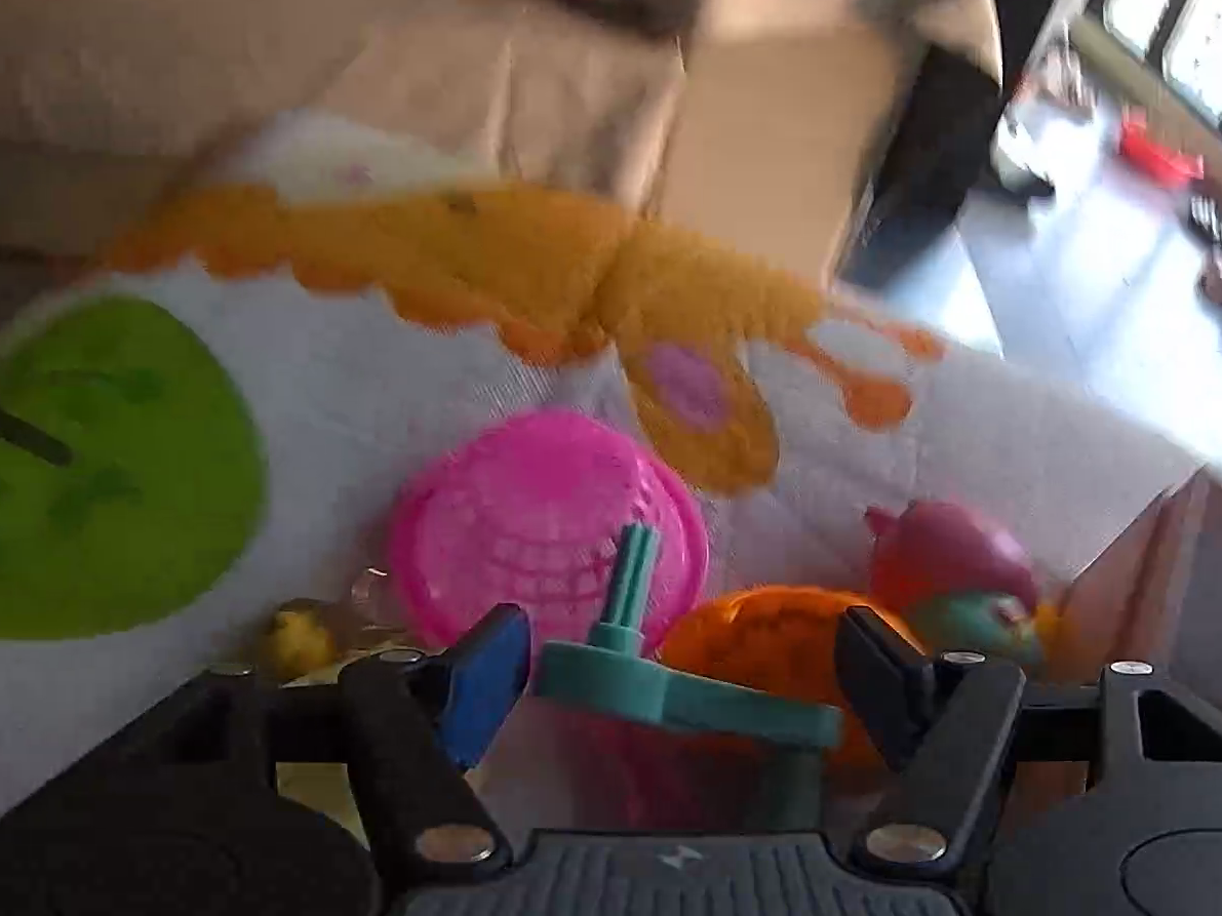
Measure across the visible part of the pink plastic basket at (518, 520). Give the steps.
True size: about 7.8 cm
Edges: (391, 523), (705, 534)
Apparent size = sqrt((705 - 391)^2 + (534 - 523)^2) = 314 px
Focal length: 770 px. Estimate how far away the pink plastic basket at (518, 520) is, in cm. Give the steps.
Distance = focal length * true size / apparent size = 770 * 7.8 / 314 = 19.1 cm
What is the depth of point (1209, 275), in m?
1.65
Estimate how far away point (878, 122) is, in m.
0.71
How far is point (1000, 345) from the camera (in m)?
1.22
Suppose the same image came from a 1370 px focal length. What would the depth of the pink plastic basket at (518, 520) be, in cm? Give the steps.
Distance = focal length * true size / apparent size = 1370 * 7.8 / 314 = 34.0 cm
